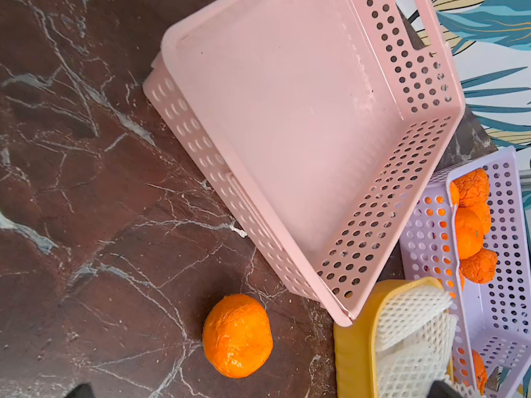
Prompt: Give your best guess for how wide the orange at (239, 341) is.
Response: 5.8 centimetres

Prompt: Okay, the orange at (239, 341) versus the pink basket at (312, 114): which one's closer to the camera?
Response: the orange

